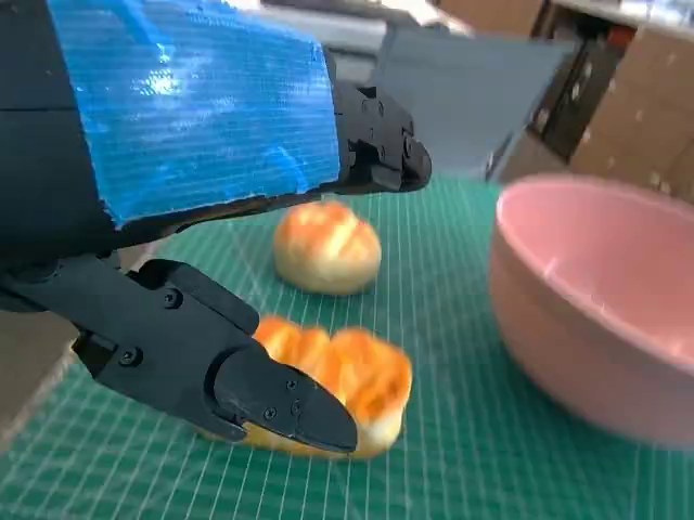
* **3D dist the round bun @ <326, 249> to the pink bowl @ <595, 293>:** 22.1 cm
* **the round bun @ <326, 249> measured width:** 7.5 cm
* **which nearer the round bun @ <326, 249> vs the pink bowl @ <595, 293>:** the round bun
